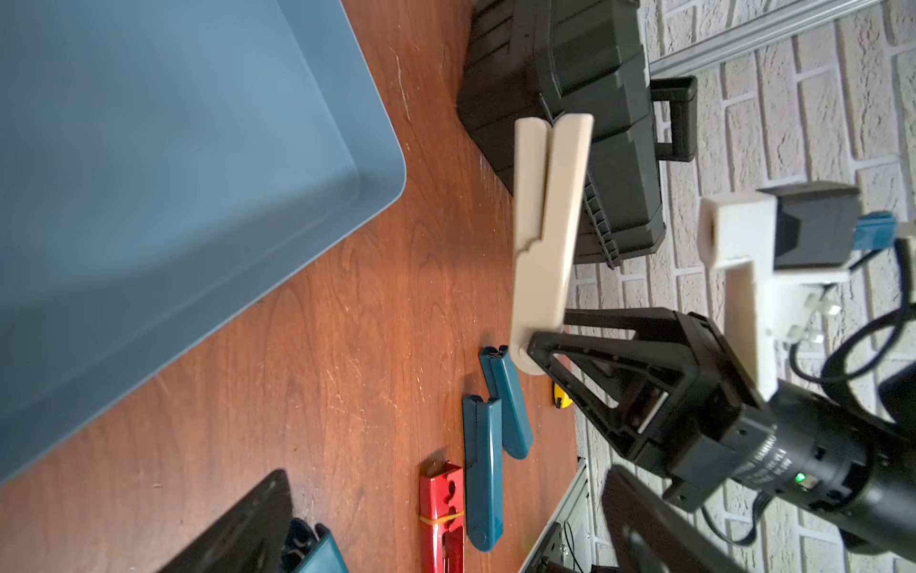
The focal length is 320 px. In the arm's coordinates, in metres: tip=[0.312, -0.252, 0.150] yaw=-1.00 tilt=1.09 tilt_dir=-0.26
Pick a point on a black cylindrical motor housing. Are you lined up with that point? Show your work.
Black cylindrical motor housing: pixel (831, 470)
Where the gripper would land if lowered vertically: (244, 421)
Offset right in the image ~ 0.152 m
Offset up in the image ~ -0.018 m
Image right, in the arm's axes = (cos(yaw), sin(yaw)) = (cos(-1.00), sin(-1.00)) = (0.540, -0.841)
Image up, in the arm's axes = (-sin(yaw), cos(yaw)) = (0.841, 0.540)
Move = offset right * image right + offset up * image up = 0.152 * (0.540, -0.841) + (-0.018) * (0.841, 0.540) = (0.067, -0.138) m
Target = tip + move = (0.312, -0.252) + (0.067, -0.138) = (0.379, -0.390) m
Distance to move = sqrt(0.067**2 + (-0.138)**2) = 0.153 m
Lined up (within 0.02 m)? 0.153 >= 0.02, so no
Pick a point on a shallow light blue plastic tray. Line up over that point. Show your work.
Shallow light blue plastic tray: pixel (202, 150)
Where the gripper would land if lowered vertically: (244, 421)
Offset right in the image ~ -0.035 m
Offset up in the image ~ 0.132 m
Image right, in the arm's axes = (cos(yaw), sin(yaw)) = (cos(-1.00), sin(-1.00)) = (0.540, -0.841)
Image up, in the arm's axes = (-sin(yaw), cos(yaw)) = (0.841, 0.540)
Move = offset right * image right + offset up * image up = -0.035 * (0.540, -0.841) + 0.132 * (0.841, 0.540) = (0.092, 0.101) m
Target = tip + move = (0.312, -0.252) + (0.092, 0.101) = (0.404, -0.151) m
Distance to move = sqrt(0.092**2 + 0.101**2) = 0.137 m
Already lined up (within 0.02 m)? 0.137 >= 0.02, so no
